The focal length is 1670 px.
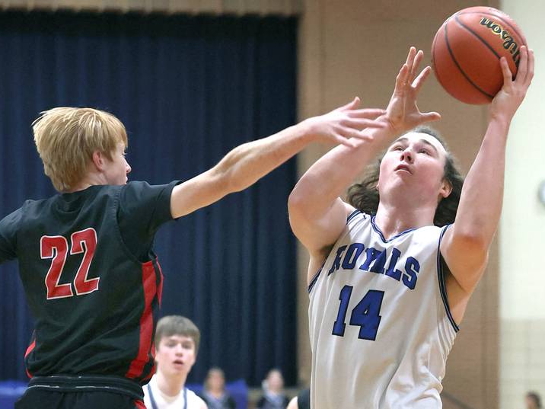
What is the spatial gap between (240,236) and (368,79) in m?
2.73

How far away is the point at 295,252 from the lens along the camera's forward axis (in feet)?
67.6

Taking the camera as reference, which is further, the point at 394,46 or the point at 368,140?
the point at 394,46

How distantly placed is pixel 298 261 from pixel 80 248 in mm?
14567

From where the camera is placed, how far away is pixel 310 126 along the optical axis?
16.2ft

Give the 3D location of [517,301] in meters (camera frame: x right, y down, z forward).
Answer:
(2.73, 1.08, 18.57)

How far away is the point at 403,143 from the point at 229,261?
1413 centimetres

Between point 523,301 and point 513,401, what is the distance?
43.7 inches

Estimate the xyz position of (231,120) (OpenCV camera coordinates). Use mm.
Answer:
(-507, -1043, 20747)

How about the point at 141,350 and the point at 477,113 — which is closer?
the point at 141,350

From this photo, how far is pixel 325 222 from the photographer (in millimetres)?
6142

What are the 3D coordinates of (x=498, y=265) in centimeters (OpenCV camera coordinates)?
(254, 68, 1874)

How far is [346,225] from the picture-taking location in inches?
251

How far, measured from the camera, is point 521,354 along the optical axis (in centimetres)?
1843

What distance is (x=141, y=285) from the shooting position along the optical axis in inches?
210

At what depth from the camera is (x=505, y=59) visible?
5.84 m

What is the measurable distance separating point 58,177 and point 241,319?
14868 mm

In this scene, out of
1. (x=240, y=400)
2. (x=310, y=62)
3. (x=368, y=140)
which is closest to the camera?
(x=368, y=140)

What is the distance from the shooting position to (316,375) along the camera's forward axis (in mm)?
6099

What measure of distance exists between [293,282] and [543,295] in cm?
346

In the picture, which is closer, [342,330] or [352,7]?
[342,330]

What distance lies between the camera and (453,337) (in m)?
6.06

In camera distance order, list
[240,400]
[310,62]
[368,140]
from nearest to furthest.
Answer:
[368,140], [240,400], [310,62]
